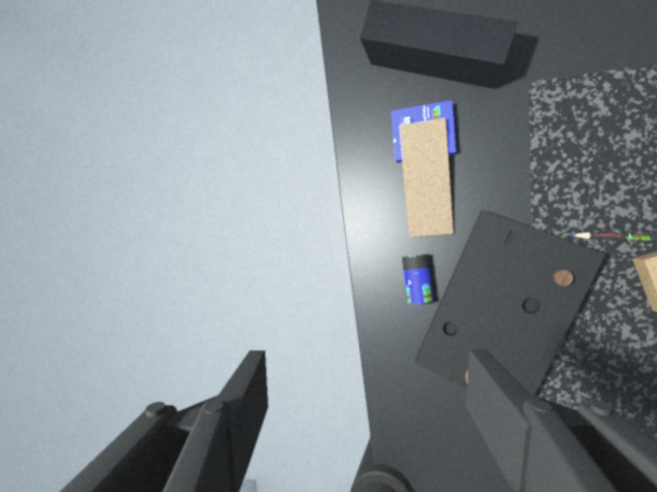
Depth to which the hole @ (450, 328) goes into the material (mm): 11
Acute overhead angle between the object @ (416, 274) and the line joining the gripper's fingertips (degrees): 83
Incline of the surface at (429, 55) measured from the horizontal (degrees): 89
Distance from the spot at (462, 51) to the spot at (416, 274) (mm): 259
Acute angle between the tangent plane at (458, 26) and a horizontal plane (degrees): 0
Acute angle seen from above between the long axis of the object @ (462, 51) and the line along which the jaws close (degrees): 18
